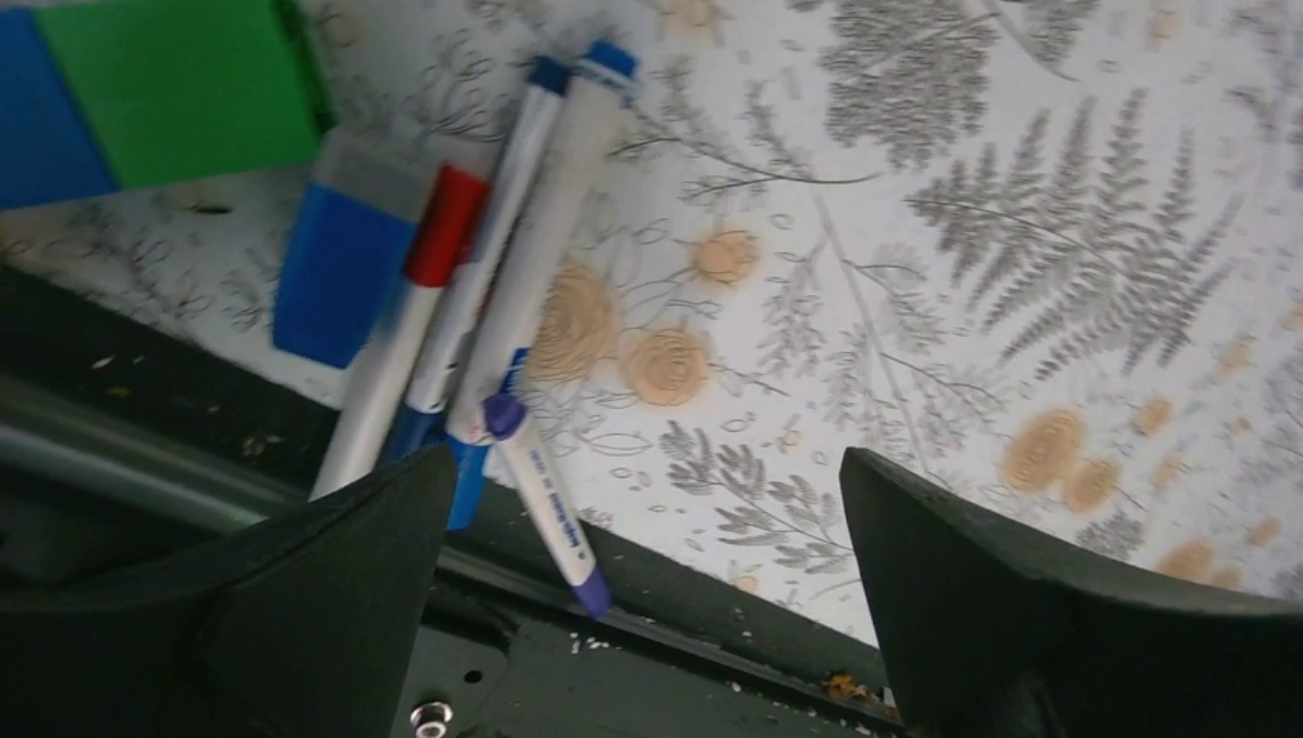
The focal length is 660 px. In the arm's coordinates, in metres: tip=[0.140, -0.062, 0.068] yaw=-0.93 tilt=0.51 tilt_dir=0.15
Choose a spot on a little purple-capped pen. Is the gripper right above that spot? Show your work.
Little purple-capped pen: at (546, 498)
Going straight down, the gripper lands at: (594, 355)
Error right in the picture ≈ -0.019 m
Error up in the picture ≈ -0.039 m
Picture right, in the arm's axes = (cos(yaw), sin(yaw)) = (cos(-0.93), sin(-0.93)) = (0.598, -0.802)
Picture up, in the arm's axes = (-sin(yaw), cos(yaw)) = (0.802, 0.598)
Move = error right · picture right + error up · picture up = -0.019 · (0.598, -0.802) + (-0.039) · (0.802, 0.598) = (-0.043, -0.008) m
New position = tip + move = (0.140, -0.062) + (-0.043, -0.008) = (0.097, -0.070) m
Distance to move = √((-0.043)² + (-0.008)²) = 0.044 m
Lined up (within 0.02 m)? 0.044 ≥ 0.02, so no
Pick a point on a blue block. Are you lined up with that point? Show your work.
Blue block: at (343, 262)
Going straight down, the gripper lands at: (594, 355)
Error right in the picture ≈ -0.058 m
Error up in the picture ≈ 0.044 m
Picture right, in the arm's axes = (cos(yaw), sin(yaw)) = (cos(-0.93), sin(-0.93)) = (0.598, -0.802)
Picture up, in the arm's axes = (-sin(yaw), cos(yaw)) = (0.802, 0.598)
Move = error right · picture right + error up · picture up = -0.058 · (0.598, -0.802) + 0.044 · (0.802, 0.598) = (0.001, 0.073) m
New position = tip + move = (0.140, -0.062) + (0.001, 0.073) = (0.141, 0.011) m
Distance to move = √(0.001² + 0.073²) = 0.073 m
Lined up (within 0.02 m)? 0.073 ≥ 0.02, so no
